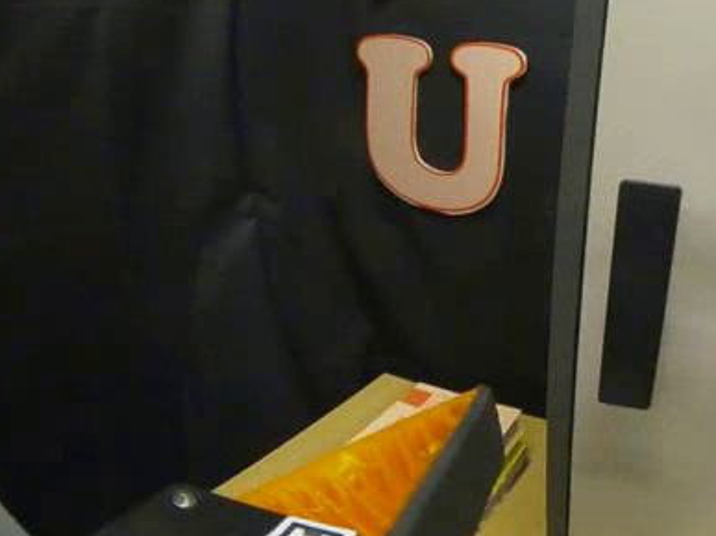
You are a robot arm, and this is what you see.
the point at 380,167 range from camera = 1052 millimeters.
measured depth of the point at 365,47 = 995 millimeters.
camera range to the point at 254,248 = 1208 millimeters.
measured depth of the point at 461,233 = 1003 millimeters.
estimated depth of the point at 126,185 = 1072 millimeters.
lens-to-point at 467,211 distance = 983 millimeters.
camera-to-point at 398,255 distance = 1099 millimeters.
